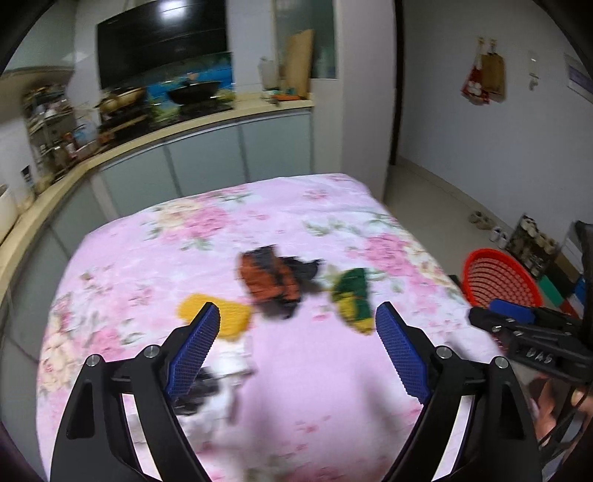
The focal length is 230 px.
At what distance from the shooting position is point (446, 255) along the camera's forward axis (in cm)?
120.4

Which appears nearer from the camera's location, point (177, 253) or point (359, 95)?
point (177, 253)

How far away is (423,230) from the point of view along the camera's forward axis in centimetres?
139.2

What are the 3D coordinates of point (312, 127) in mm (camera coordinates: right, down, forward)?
(88, -631, 1096)

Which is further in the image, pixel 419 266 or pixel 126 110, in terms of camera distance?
pixel 126 110

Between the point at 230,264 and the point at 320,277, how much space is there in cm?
12.2

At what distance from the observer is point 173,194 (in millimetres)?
1005

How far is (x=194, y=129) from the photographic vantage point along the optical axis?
87.3 centimetres

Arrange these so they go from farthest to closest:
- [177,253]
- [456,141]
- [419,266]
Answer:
[456,141] → [177,253] → [419,266]

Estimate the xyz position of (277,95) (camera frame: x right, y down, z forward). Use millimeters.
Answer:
(-102, -842, 1071)

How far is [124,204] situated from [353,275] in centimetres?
116.1

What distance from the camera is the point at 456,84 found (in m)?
1.188

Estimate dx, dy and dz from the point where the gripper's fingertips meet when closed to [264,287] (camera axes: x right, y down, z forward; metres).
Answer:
(-0.029, 0.004, 0.084)

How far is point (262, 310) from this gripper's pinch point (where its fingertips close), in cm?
12.9

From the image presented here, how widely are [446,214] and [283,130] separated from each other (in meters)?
1.393

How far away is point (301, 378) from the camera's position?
190 millimetres

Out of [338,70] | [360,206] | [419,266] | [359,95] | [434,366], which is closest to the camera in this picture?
[434,366]

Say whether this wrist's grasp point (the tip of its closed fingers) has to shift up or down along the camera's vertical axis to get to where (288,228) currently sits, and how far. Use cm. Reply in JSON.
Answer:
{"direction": "up", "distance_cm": 6.2}

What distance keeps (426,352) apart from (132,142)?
1.162m

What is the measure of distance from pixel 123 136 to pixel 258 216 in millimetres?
1124

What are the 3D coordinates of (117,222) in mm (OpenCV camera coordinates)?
(-382, -52, 379)

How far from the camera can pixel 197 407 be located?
15.6 centimetres

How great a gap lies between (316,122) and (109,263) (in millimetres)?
1087

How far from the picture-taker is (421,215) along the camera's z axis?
1.519 metres

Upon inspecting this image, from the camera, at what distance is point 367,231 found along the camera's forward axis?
33.9cm

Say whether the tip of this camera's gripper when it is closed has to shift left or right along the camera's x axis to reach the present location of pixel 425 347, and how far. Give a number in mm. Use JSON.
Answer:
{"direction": "right", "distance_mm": 50}

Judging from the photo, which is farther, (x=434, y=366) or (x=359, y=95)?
(x=359, y=95)
